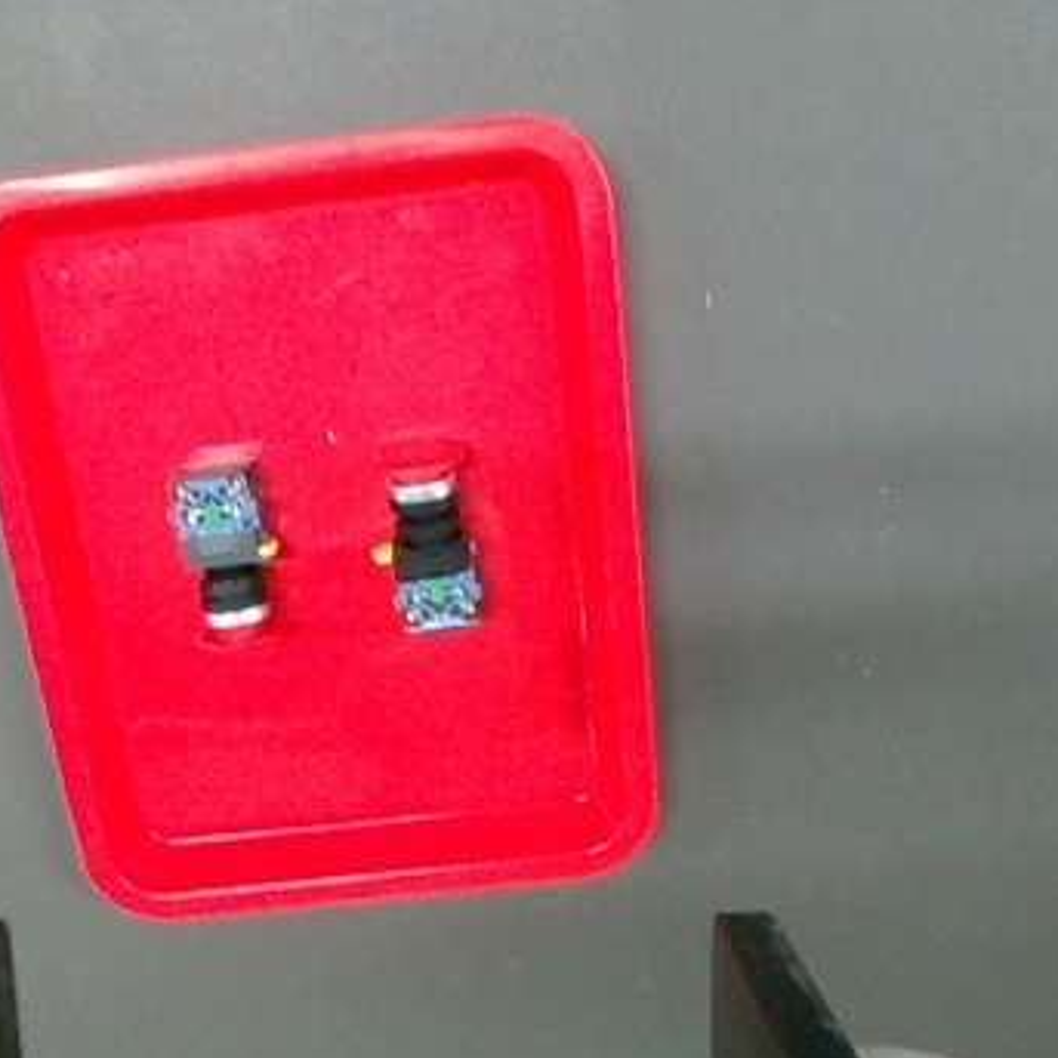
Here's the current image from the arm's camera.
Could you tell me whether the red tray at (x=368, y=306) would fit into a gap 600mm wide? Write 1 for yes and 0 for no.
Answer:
1
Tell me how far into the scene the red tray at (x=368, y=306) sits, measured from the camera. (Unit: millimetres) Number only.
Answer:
498
